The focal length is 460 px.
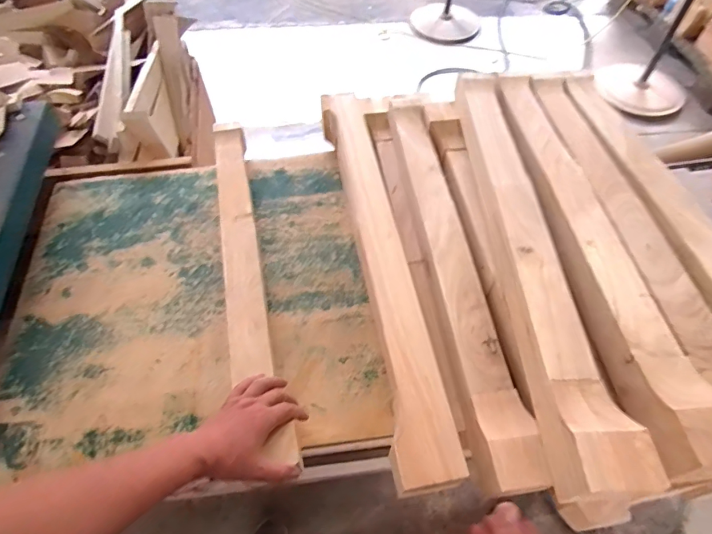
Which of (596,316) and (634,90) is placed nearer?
(596,316)

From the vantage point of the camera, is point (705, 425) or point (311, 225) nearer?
point (705, 425)

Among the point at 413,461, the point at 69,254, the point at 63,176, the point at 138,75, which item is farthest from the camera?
the point at 138,75

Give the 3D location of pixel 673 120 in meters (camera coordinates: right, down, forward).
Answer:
(1.653, -0.762, 2.354)

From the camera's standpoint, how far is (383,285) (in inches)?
27.08

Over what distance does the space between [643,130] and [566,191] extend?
2.132 metres

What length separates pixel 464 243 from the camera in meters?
0.734

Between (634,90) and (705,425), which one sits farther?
(634,90)

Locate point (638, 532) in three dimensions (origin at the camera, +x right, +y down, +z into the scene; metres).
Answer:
(0.810, 0.761, 1.300)

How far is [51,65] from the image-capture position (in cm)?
123.5

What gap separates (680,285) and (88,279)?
0.961 meters

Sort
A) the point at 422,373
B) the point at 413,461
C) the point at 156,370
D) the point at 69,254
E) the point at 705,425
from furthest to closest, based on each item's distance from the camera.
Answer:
1. the point at 69,254
2. the point at 156,370
3. the point at 422,373
4. the point at 413,461
5. the point at 705,425

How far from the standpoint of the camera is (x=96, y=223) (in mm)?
920

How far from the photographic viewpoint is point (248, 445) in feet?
1.849

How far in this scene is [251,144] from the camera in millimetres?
2138

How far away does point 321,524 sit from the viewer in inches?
52.16

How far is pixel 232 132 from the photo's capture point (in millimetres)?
995

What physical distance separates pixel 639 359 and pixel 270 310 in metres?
0.561

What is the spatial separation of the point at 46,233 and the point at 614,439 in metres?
1.012

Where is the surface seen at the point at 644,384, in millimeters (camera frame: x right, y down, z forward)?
(322, 131, 505)

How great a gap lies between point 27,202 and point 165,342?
394mm

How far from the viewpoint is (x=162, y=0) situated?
124.4 centimetres

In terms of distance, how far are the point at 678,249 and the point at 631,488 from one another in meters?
0.346
